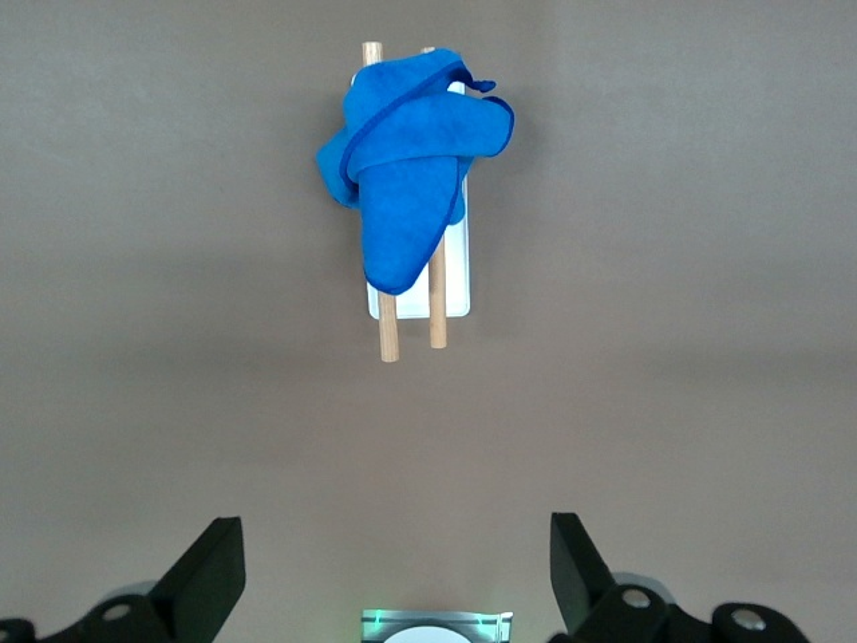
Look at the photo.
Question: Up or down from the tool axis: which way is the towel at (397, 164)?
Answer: Up

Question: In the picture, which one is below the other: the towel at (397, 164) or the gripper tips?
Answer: The gripper tips

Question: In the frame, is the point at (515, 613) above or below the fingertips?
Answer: Below

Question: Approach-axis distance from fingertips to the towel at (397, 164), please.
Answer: About 22.8 cm

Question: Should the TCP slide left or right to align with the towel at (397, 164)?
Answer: Left

